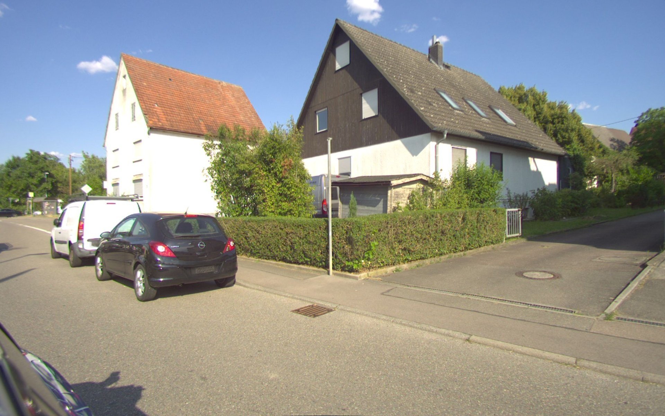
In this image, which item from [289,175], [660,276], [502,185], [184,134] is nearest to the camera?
[660,276]

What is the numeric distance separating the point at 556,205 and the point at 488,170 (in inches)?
311

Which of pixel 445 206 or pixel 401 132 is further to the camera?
pixel 401 132

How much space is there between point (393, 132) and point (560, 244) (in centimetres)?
734

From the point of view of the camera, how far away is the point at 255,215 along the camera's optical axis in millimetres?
10406

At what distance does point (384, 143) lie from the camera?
15.1 metres

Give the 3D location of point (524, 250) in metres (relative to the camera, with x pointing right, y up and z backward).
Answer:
(5.36, -1.15, -9.37)

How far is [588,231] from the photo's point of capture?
13012 mm

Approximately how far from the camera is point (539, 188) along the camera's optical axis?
18981mm

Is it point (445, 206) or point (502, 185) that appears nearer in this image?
point (445, 206)

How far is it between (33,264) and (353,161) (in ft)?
40.5

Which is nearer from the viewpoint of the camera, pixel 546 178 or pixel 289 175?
pixel 289 175

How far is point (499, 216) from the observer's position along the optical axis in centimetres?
1023

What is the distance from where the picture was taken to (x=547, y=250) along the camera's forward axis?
891 centimetres

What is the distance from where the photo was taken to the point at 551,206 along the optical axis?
16913mm

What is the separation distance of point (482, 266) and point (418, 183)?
13.7ft

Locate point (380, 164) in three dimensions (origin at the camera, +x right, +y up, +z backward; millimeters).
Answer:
(2331, 1797, -15235)

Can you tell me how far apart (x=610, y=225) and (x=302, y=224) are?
14858 mm

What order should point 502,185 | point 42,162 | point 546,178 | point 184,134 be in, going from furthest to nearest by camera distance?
point 42,162 > point 184,134 > point 546,178 > point 502,185

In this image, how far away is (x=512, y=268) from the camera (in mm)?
7141

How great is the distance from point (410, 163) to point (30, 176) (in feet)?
273

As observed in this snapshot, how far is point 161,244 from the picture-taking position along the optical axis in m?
5.61

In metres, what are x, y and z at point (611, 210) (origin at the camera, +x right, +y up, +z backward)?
(18.25, -0.21, -22.20)
